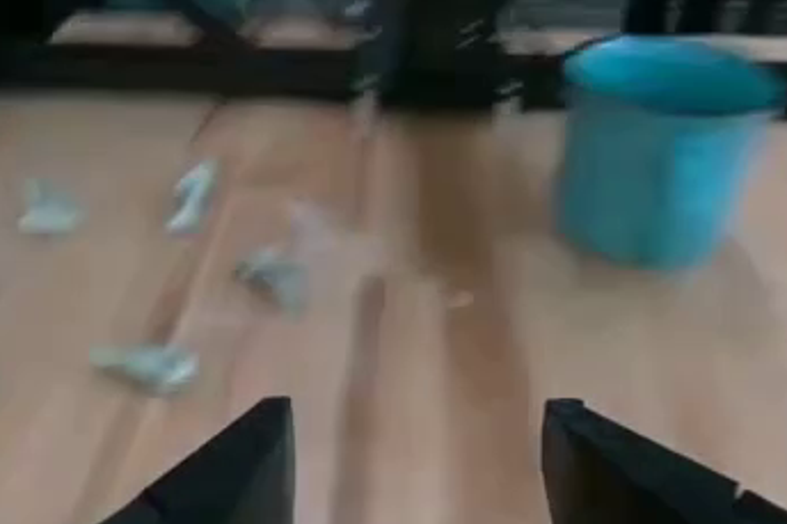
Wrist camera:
Report the horizontal and vertical correction that brings the gripper in line with the container @ column 669, row 124. (in millimetres) A rough figure will do. right: 139 millimeters, then up: 10 millimeters
Question for the scene: gripper goes 160 millimeters ahead in its facing direction — is the container @ column 669, row 124 still beyond it? yes
